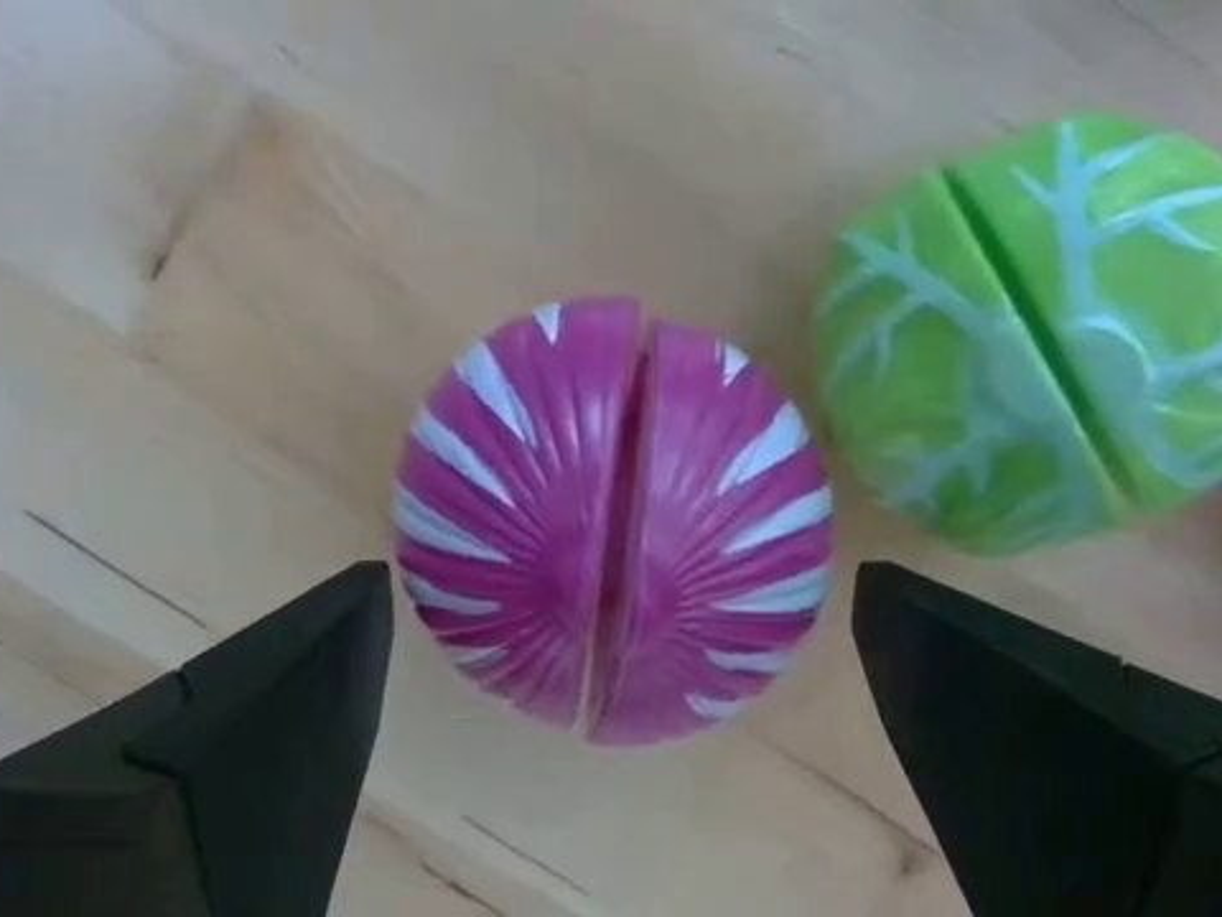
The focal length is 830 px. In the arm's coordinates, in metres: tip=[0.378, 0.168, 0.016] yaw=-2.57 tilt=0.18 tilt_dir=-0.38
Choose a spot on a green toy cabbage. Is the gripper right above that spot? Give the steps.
Green toy cabbage: pixel (1070, 332)
Where the gripper would land: (652, 602)
Gap right in the picture ≈ 0.041 m
Gap up in the picture ≈ 0.036 m
Picture right, in the arm's axes = (cos(yaw), sin(yaw)) = (cos(-2.57), sin(-2.57)) = (-0.841, -0.541)
Picture up, in the arm's axes = (-sin(yaw), cos(yaw)) = (0.541, -0.841)
Move = gap right × picture right + gap up × picture up = 0.041 × (-0.841, -0.541) + 0.036 × (0.541, -0.841) = (-0.015, -0.052) m
Target = tip + move = (0.378, 0.168) + (-0.015, -0.052) = (0.363, 0.116) m
Length of the move = √((-0.015)² + (-0.052)²) = 0.054 m
Lined up (within 0.02 m)? 0.054 ≥ 0.02, so no
